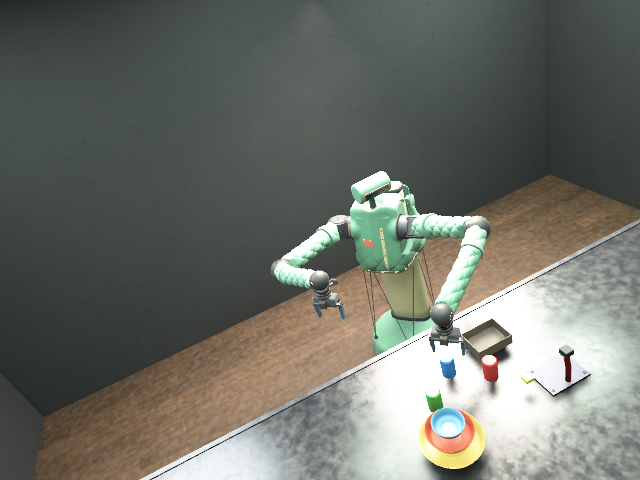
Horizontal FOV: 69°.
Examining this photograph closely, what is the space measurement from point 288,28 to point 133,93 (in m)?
1.152

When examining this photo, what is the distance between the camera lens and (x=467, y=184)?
14.535 feet

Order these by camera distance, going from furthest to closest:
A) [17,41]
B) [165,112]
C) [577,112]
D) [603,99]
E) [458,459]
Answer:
[577,112] → [603,99] → [165,112] → [17,41] → [458,459]

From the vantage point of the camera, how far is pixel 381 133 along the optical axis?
12.693 ft

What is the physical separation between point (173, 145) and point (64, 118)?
0.691 meters

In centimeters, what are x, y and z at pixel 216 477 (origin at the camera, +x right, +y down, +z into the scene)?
(-42.5, 97.5, 190.3)

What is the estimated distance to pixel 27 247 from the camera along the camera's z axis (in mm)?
3253

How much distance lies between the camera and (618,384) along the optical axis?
1756mm

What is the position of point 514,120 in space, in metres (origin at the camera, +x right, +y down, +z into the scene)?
(1.806, -1.110, 4.307)

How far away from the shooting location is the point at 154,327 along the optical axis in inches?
152.73

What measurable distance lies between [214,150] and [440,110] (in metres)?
1.947

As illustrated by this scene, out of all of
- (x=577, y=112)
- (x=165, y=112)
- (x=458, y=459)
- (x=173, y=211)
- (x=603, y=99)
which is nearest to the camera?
(x=458, y=459)

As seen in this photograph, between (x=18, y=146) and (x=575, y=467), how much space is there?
3415 millimetres

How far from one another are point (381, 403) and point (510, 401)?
51.4 cm

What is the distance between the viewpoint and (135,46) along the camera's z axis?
297.1 cm

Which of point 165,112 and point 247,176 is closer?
point 165,112

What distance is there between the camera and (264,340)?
3.888 metres

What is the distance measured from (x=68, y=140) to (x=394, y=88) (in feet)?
7.960

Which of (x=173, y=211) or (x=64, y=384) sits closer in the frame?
(x=173, y=211)

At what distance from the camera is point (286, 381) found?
11.320 ft

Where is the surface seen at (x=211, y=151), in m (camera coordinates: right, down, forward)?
(-0.802, -0.654, 3.428)

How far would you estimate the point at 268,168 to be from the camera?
143.44 inches
